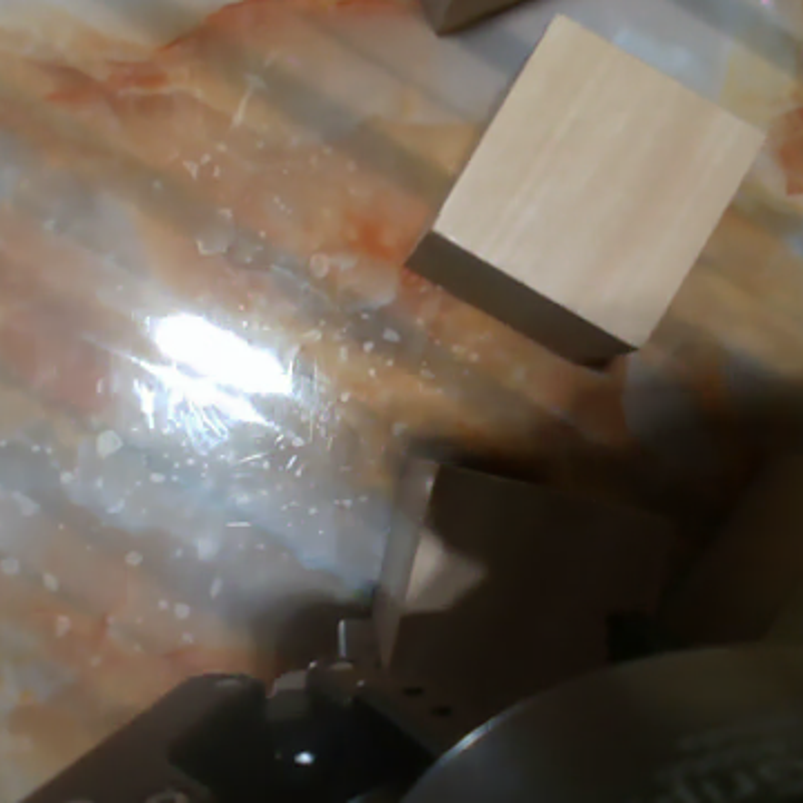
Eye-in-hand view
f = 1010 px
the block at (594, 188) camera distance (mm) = 242
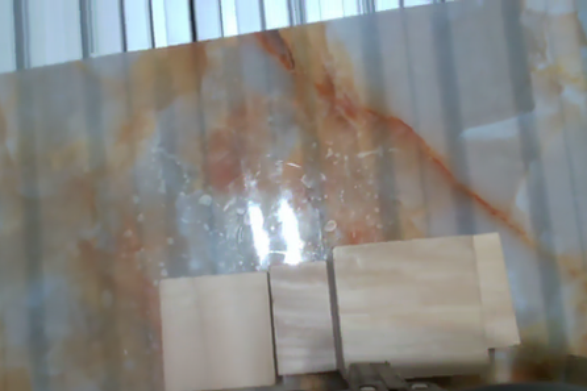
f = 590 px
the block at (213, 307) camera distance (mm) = 314
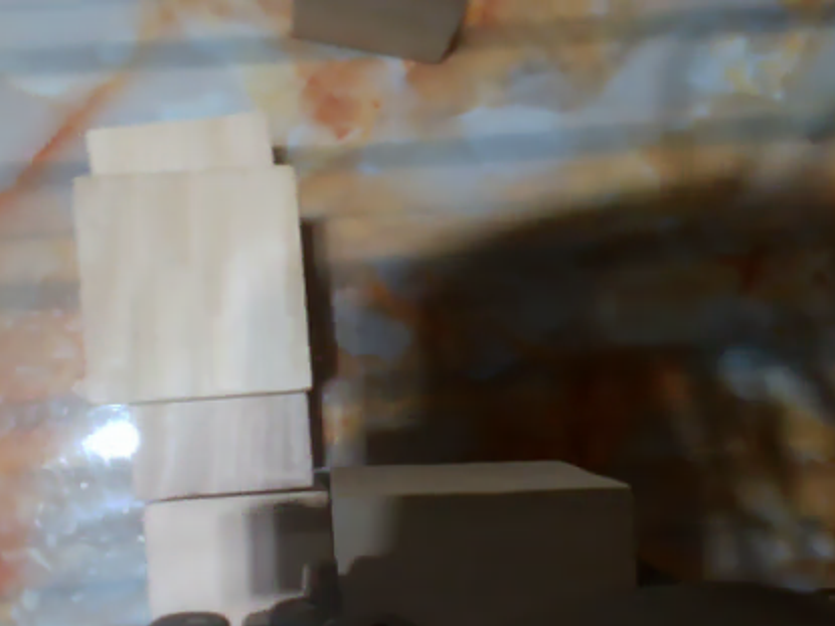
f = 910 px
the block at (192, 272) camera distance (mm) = 238
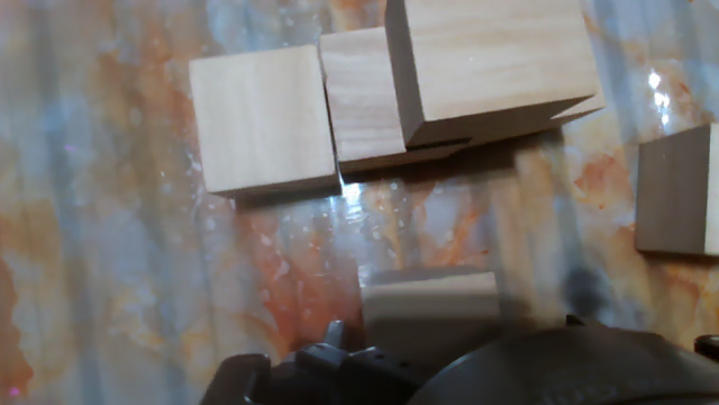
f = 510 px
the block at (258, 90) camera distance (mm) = 228
